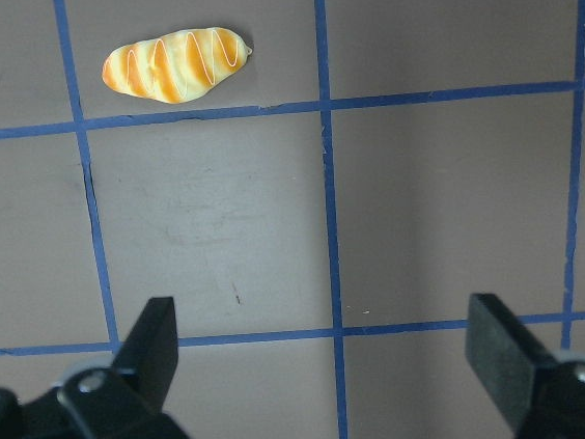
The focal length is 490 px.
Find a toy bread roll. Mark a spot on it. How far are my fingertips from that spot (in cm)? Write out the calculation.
Where the fingertips would meet: at (322, 305), depth ≈ 15.9 cm
Toy bread roll: at (173, 67), depth ≈ 42.5 cm
Ahead = object depth - fingertip depth = 42.5 - 15.9 = 26.6 cm
Right of the fingertips ≈ -11.1 cm
Down from the fingertips ≈ -14.4 cm
Total distance = √(ahead² + right² + down²) = √(26.6² + (-11.1)² + (-14.4)²) = 32.2 cm
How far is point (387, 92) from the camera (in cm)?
46.1
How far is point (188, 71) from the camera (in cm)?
42.5
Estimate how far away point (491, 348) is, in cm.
12.8
